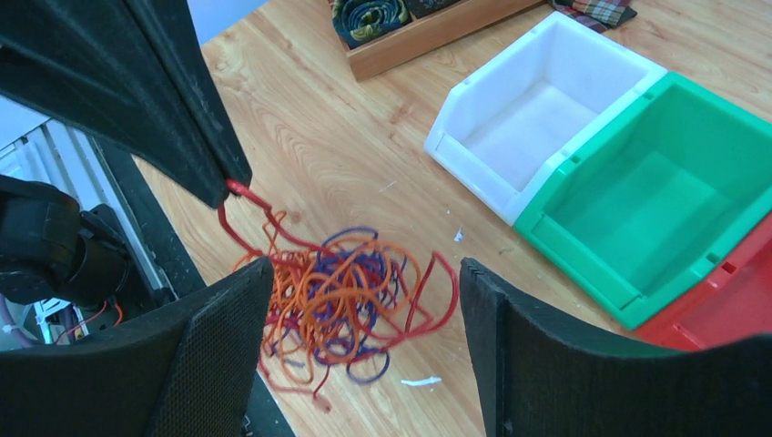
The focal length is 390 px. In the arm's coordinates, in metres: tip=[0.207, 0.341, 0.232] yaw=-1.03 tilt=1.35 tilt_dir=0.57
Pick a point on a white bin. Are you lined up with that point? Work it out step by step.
White bin: pixel (532, 105)
Going straight down, the gripper lands at: (415, 355)
Gap right in the picture ≈ 0.141 m
Gap up in the picture ≈ 0.257 m
Picture right, in the arm's axes = (cos(yaw), sin(yaw)) = (cos(-1.03), sin(-1.03)) = (0.515, -0.857)
Picture up, in the arm's axes = (-sin(yaw), cos(yaw)) = (0.857, 0.515)
Move = gap right * picture right + gap up * picture up = 0.141 * (0.515, -0.857) + 0.257 * (0.857, 0.515) = (0.293, 0.012) m
Target = tip + move = (0.207, 0.341) + (0.293, 0.012) = (0.500, 0.353) m
Distance to move = sqrt(0.293^2 + 0.012^2) = 0.293 m
Lined up (within 0.02 m)? 0.293 >= 0.02, so no
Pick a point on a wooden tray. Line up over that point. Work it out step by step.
Wooden tray: pixel (432, 31)
Going straight down, the gripper lands at: (415, 355)
Gap right in the picture ≈ 0.039 m
Gap up in the picture ≈ 0.357 m
Picture right, in the arm's axes = (cos(yaw), sin(yaw)) = (cos(-1.03), sin(-1.03)) = (0.515, -0.857)
Picture up, in the arm's axes = (-sin(yaw), cos(yaw)) = (0.857, 0.515)
Move = gap right * picture right + gap up * picture up = 0.039 * (0.515, -0.857) + 0.357 * (0.857, 0.515) = (0.326, 0.150) m
Target = tip + move = (0.207, 0.341) + (0.326, 0.150) = (0.533, 0.491) m
Distance to move = sqrt(0.326^2 + 0.150^2) = 0.359 m
Lined up to begin with (within 0.02 m)? 0.359 >= 0.02, so no
